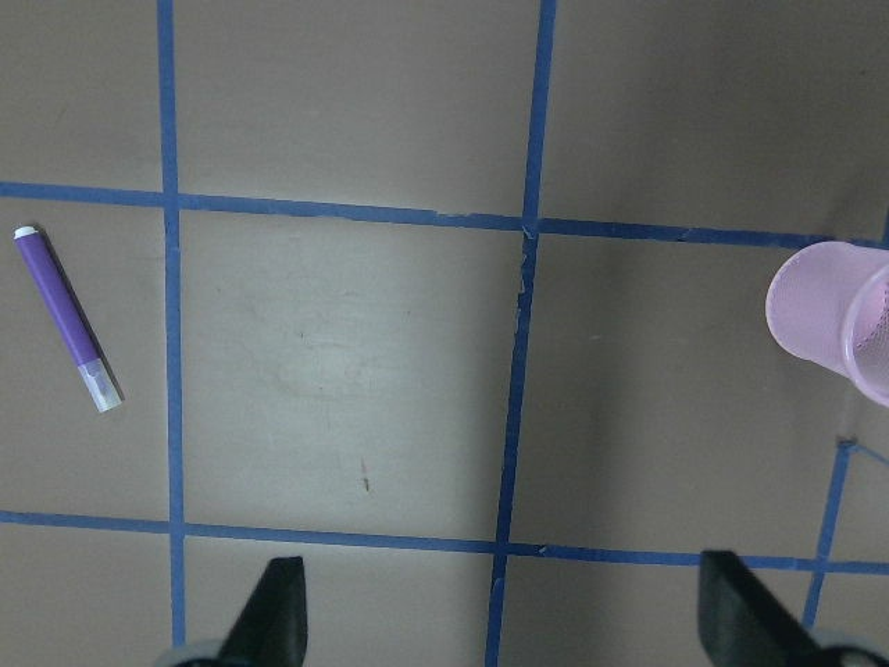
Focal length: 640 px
What's the sideways correction so the jaws line up with the pen at [67, 321] (cm)? Format: JSON Use signs: + is right.

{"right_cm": -27.3}

Along the line the hand is pointing, how far ahead of the fingertips does the pen at [67, 321] lie (cm)? Format: JSON

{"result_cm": 28.0}

From the wrist camera's point of view, how high or low is the pen at [67, 321] relative to the gripper's aim (cm)? Format: JSON Positive means up.

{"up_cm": 3.6}

